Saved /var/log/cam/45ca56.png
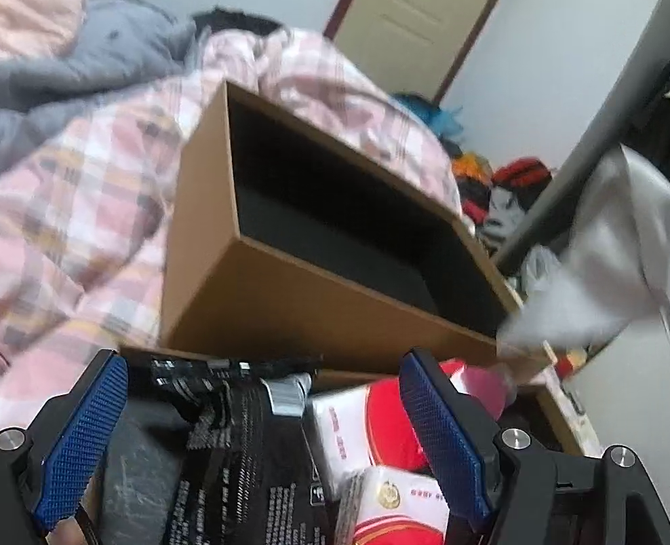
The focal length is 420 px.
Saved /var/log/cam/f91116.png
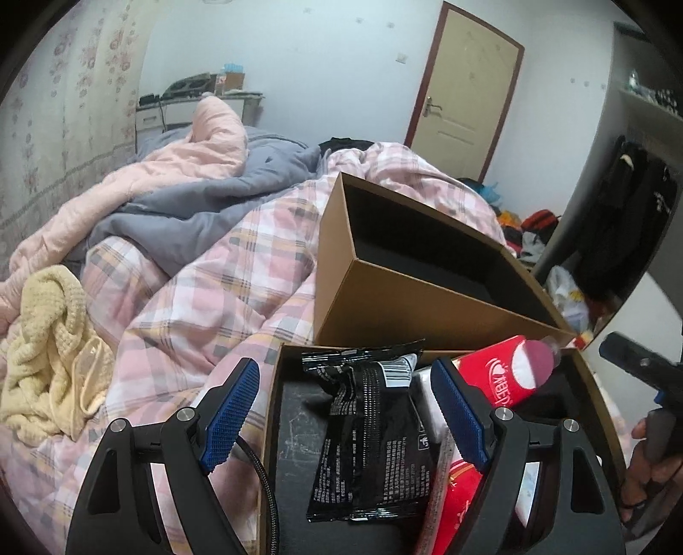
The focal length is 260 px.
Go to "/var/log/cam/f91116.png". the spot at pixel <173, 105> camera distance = 113 cm
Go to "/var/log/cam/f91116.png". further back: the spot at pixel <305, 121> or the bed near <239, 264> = the spot at pixel <305, 121>
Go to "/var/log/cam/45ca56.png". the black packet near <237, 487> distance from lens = 14 cm
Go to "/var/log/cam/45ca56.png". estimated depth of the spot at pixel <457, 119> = 234 cm
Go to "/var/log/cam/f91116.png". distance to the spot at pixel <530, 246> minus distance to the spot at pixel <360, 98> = -38 cm
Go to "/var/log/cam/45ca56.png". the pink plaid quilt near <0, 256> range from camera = 22 cm
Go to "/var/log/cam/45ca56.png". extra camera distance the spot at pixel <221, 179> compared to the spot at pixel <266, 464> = 6 cm
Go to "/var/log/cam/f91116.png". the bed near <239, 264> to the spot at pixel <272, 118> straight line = 191 cm
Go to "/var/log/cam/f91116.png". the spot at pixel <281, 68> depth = 139 cm
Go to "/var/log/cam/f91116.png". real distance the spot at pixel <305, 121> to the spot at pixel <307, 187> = 171 cm
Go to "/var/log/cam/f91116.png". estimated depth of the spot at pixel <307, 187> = 45 cm
